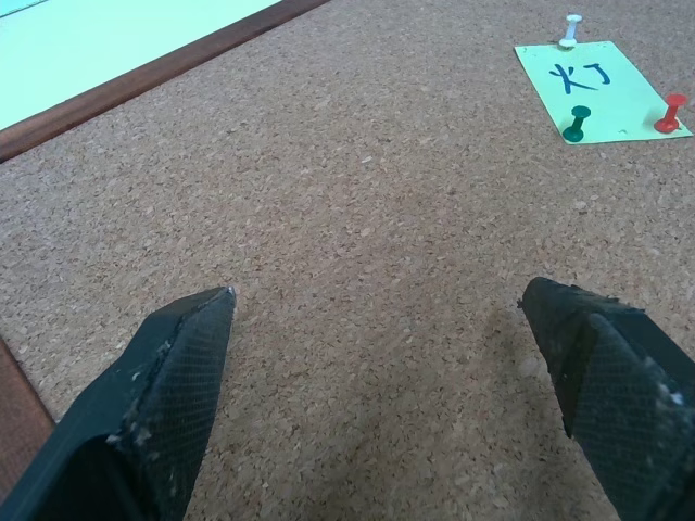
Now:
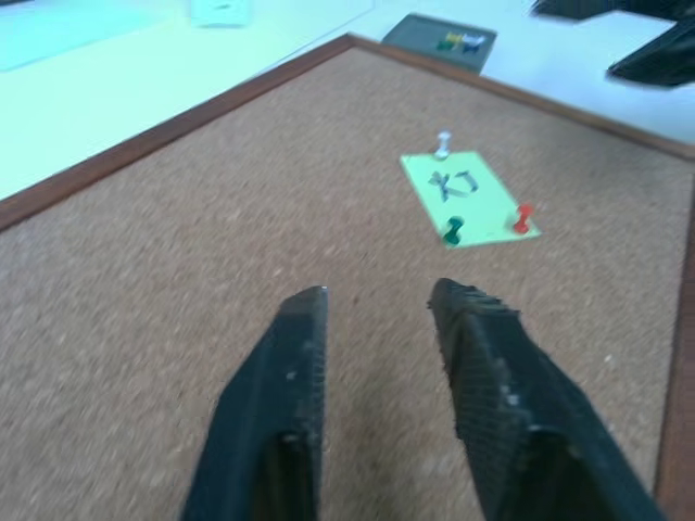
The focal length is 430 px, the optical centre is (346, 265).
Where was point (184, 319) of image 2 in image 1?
[266, 199]
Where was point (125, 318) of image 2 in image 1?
[208, 195]
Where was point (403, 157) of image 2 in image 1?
[519, 48]
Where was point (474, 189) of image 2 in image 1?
[606, 82]
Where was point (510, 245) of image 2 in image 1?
[650, 145]
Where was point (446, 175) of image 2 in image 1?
[571, 67]
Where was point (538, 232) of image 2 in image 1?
[688, 133]
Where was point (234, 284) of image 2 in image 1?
[319, 169]
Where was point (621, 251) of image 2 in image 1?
out of view
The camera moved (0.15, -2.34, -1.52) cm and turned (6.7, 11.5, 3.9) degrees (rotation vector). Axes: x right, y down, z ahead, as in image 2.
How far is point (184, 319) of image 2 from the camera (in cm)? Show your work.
In image 1: (266, 199)
Lens distortion: small
Corrected for the turn = (266, 199) rotated by (-6.7, -11.5, -3.9) degrees = (170, 256)
Parallax in y = 256 - 319 = -63 px
Pixels from centre = 256 - 265 = -9 px
Depth = (focal length * move down - pixels from centre * move ahead) / parallax = (430 * (-2.34) - (-9) * (-1.52)) / (-63) = (-1006.2 - 13.68) / (-63) = -1019.88 / (-63) = 16.2 cm
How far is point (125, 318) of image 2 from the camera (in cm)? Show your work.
In image 1: (208, 195)
Lens distortion: small
Corrected for the turn = (208, 195) rotated by (-6.7, -11.5, -3.9) degrees = (104, 255)
Parallax in y = 255 - 318 = -63 px
Pixels from centre = 255 - 265 = -10 px
Depth = (focal length * move down - pixels from centre * move ahead) / parallax = (430 * (-2.34) - (-10) * (-1.52)) / (-63) = (-1006.2 - 15.2) / (-63) = -1021.4 / (-63) = 16.2 cm
